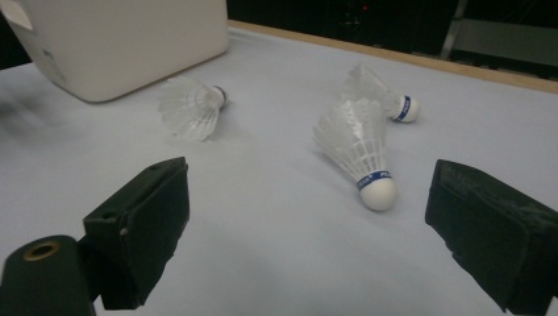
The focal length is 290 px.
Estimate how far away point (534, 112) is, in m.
0.314
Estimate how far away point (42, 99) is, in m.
0.365
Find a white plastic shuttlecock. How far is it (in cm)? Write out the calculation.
Pixel: (349, 131)
Edge pixels: (345, 100), (361, 196)
Apparent span = sqrt((361 - 345)^2 + (196 - 100)^2) = 97 px
Actual span ≈ 7.3 cm
Depth = focal length * actual span / apparent span = 290 * 7.3 / 97 = 21.8 cm
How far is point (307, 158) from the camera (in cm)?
26.3
